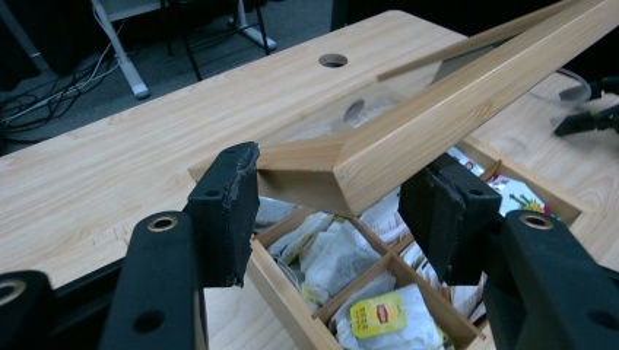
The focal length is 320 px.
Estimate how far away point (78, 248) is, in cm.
30.8
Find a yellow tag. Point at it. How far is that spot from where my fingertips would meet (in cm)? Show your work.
Where the fingertips would meet: at (337, 180), depth ≈ 11.2 cm
Yellow tag: at (377, 314), depth ≈ 19.5 cm
Ahead = object depth - fingertip depth = 19.5 - 11.2 = 8.3 cm
Right of the fingertips ≈ 3.2 cm
Down from the fingertips ≈ 8.4 cm
Straight-line distance = √(ahead² + right² + down²) = √(8.3² + 3.2² + 8.4²) = 12.2 cm
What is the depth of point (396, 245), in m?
0.223
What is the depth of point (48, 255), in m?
0.303
